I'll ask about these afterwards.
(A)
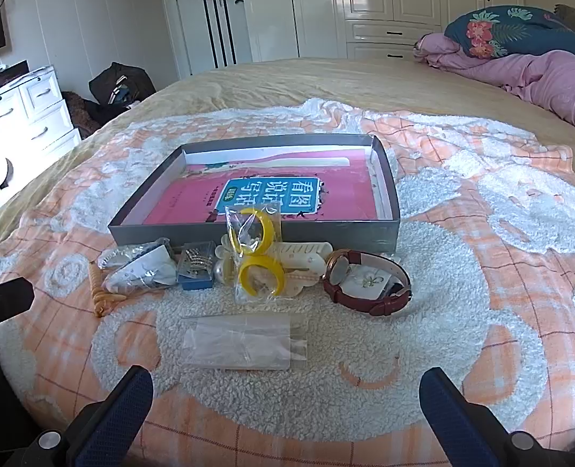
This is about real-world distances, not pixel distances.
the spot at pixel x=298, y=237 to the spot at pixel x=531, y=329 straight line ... 222mm
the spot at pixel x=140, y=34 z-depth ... 2445mm
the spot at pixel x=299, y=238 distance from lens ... 304mm
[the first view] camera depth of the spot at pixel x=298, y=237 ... 303mm
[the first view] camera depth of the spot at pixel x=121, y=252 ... 316mm
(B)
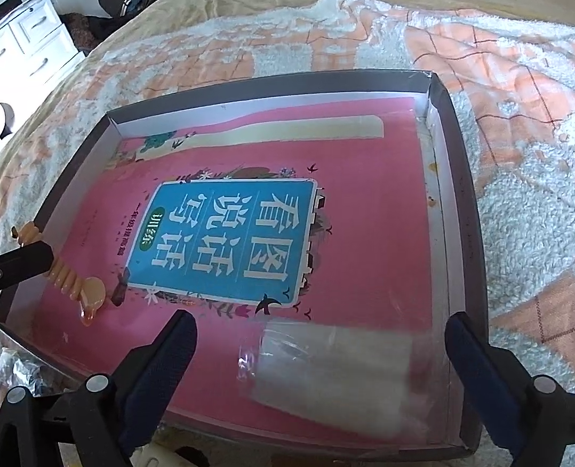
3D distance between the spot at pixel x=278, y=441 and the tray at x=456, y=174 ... 151mm
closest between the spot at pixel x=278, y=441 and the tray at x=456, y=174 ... The spot at pixel x=278, y=441
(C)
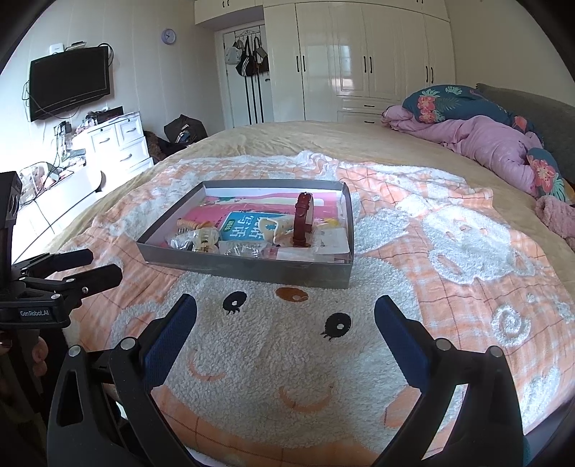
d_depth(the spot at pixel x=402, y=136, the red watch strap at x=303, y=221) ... 820mm
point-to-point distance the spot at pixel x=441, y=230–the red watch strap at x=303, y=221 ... 256mm
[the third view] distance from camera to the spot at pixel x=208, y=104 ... 2679mm
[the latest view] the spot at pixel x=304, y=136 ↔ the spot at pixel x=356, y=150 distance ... 327mm
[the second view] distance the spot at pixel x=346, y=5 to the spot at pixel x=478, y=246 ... 357mm
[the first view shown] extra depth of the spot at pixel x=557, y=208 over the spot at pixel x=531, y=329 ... 145mm
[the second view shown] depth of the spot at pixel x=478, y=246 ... 119mm
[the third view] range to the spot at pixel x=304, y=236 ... 287mm
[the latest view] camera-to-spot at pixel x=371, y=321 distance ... 195mm
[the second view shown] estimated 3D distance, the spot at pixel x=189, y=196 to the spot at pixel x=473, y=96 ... 227mm
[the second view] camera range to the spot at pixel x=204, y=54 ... 386mm
